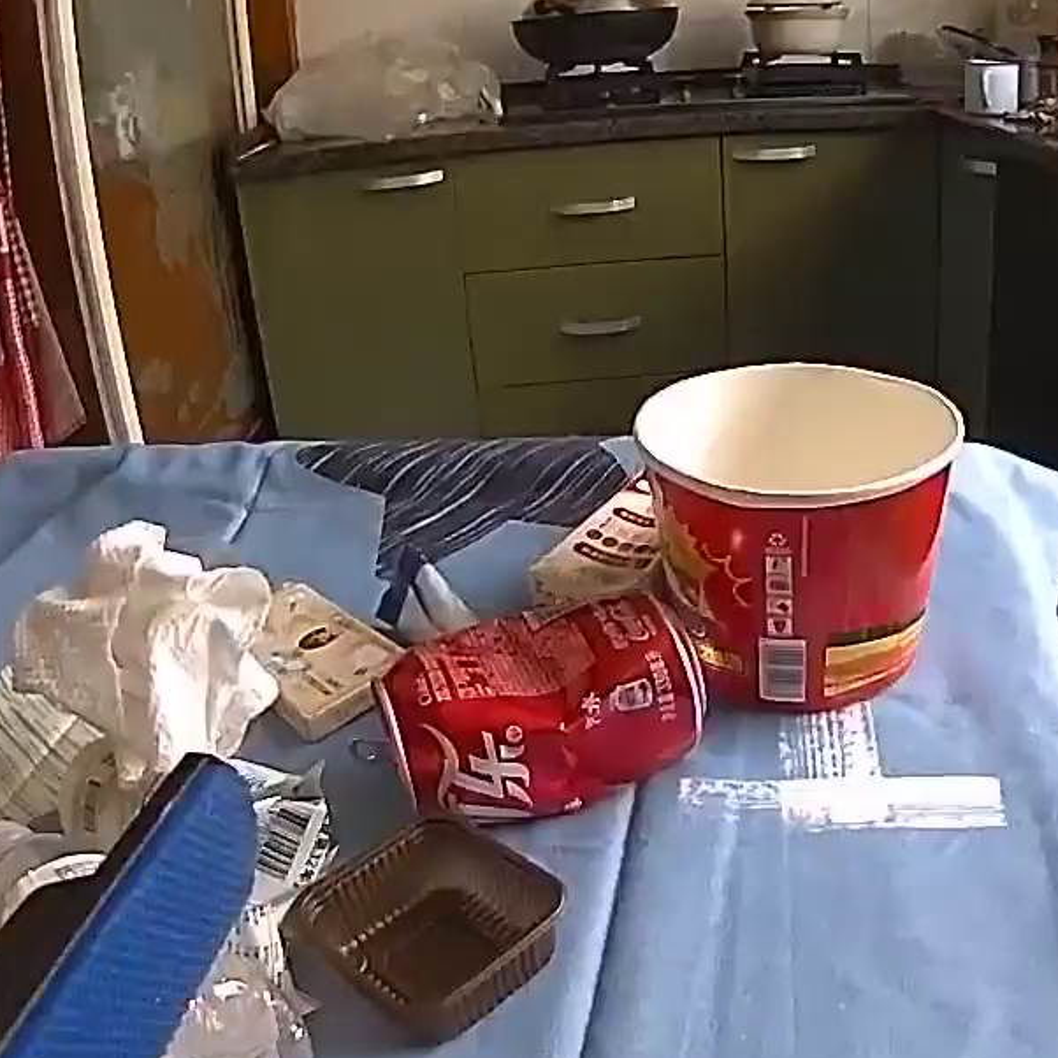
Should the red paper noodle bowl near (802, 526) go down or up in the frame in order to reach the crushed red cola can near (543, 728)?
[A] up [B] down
B
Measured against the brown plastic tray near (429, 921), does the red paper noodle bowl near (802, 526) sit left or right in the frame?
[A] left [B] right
B
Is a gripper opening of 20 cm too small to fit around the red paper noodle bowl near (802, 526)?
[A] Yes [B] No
B
